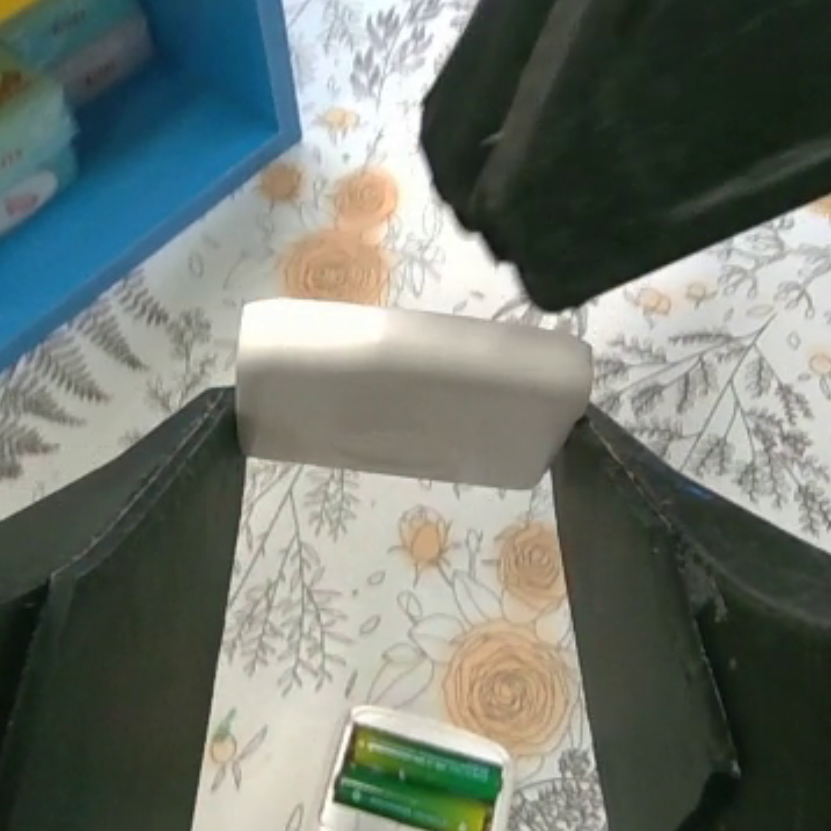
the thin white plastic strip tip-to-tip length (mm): 47
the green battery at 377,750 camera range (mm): 261
